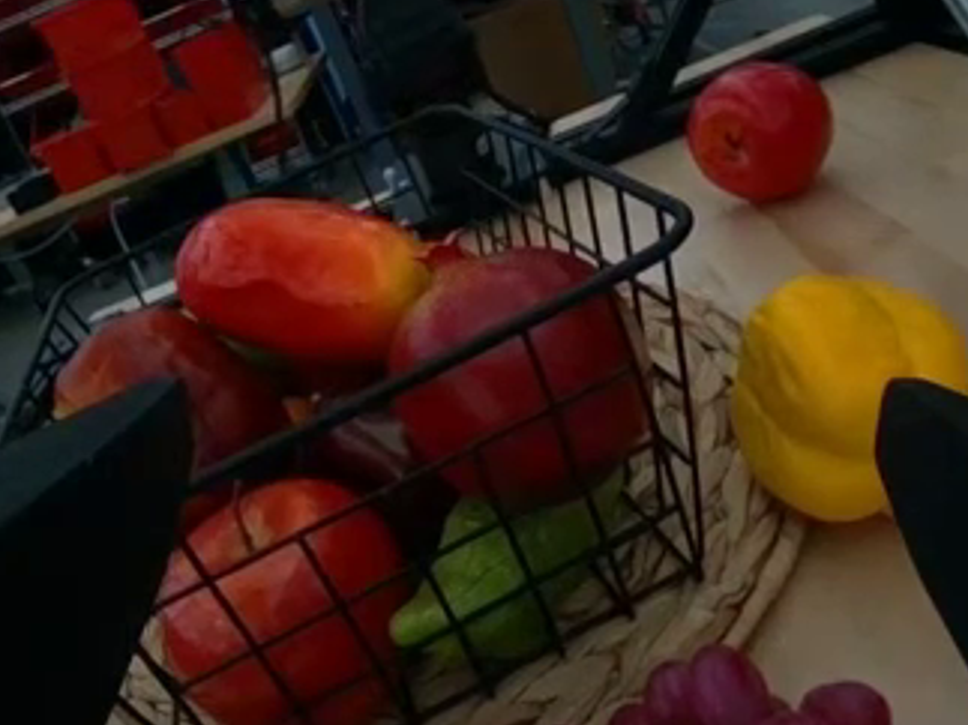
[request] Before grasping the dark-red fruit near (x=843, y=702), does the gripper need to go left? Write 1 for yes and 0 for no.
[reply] 0
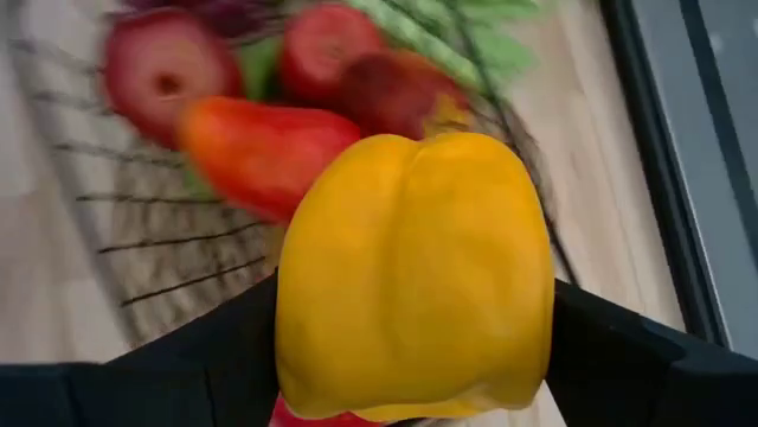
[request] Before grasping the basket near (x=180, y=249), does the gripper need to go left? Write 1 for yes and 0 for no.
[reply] 1
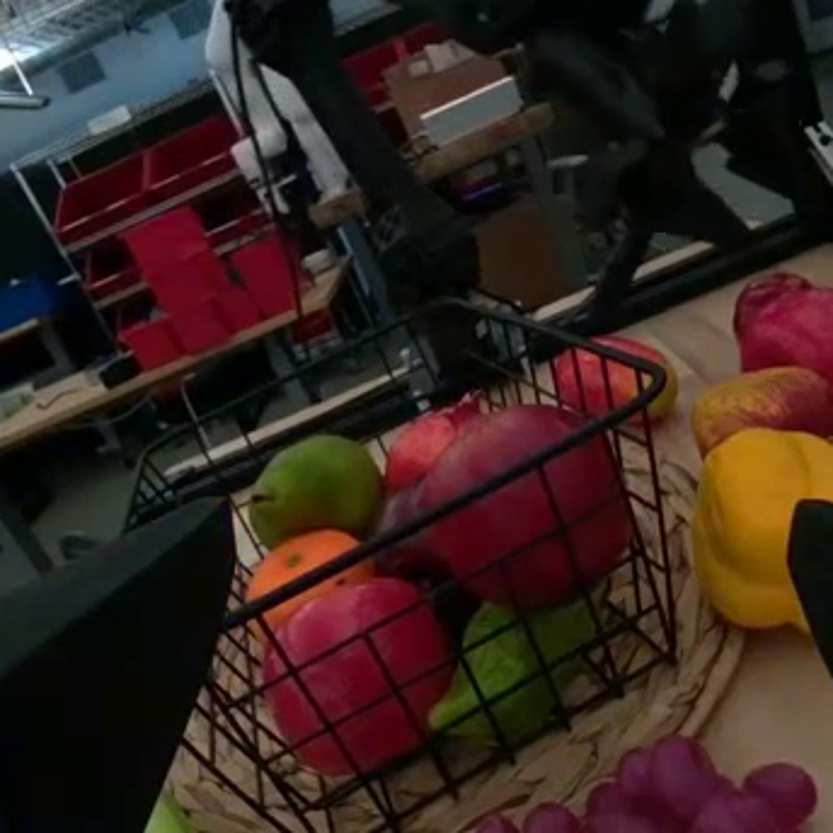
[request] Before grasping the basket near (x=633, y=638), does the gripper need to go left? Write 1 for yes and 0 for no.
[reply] 0
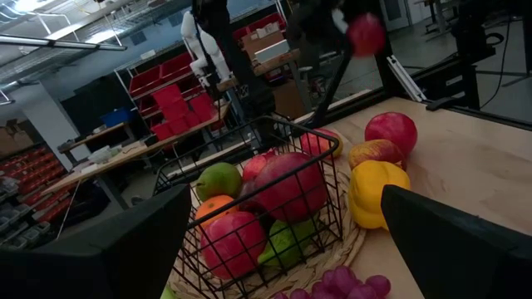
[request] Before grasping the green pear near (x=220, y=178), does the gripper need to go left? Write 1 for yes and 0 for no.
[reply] 1
